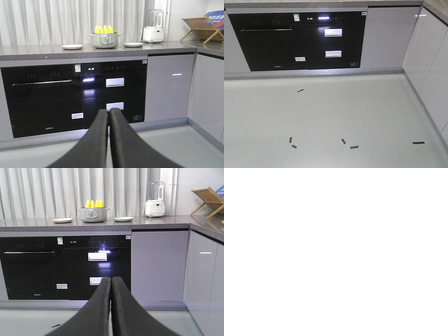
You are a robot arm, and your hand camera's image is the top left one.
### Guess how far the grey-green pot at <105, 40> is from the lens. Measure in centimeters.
About 159.9 cm

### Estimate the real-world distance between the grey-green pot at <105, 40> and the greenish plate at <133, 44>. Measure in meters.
About 0.265 m

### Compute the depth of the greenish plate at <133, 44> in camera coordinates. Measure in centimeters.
About 164.2 cm

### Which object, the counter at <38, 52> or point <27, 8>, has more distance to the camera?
Point <27, 8>

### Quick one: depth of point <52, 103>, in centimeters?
About 145.0 cm

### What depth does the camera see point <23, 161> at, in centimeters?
About 136.6 cm

